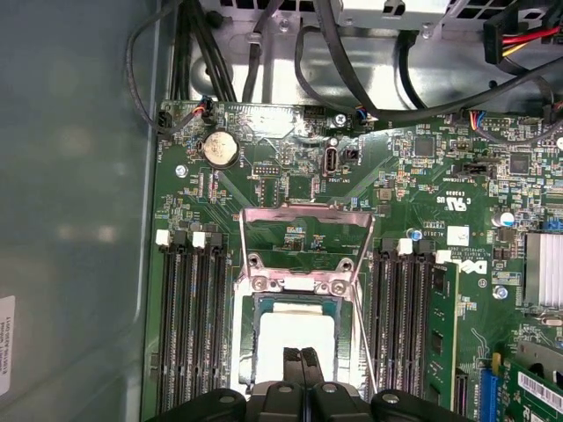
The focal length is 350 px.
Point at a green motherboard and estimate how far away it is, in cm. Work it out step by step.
Location: (452, 201)
Edges: (150, 261), (525, 261)
Span in pixels = 525 - 150 = 375 px
True span ≈ 22.5 cm
Distance from the camera = focal length · true span / span in pixels = 350 · 22.5 / 375 = 21.0 cm
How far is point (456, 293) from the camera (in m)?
0.174
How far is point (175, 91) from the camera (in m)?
0.227
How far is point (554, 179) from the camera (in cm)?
20.8
